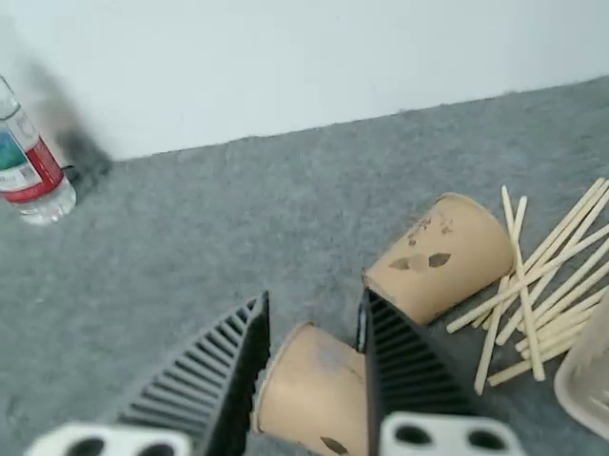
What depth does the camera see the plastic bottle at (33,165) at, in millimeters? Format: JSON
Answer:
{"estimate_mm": 410}
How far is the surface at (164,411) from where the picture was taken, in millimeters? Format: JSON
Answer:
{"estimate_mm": 83}
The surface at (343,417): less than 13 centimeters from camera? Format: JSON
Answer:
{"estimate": false}
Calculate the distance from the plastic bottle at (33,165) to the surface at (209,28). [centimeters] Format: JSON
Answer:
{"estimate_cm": 21.3}
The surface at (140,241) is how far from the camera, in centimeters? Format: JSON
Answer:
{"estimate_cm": 39.6}
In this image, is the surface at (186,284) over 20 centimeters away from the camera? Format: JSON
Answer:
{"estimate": true}
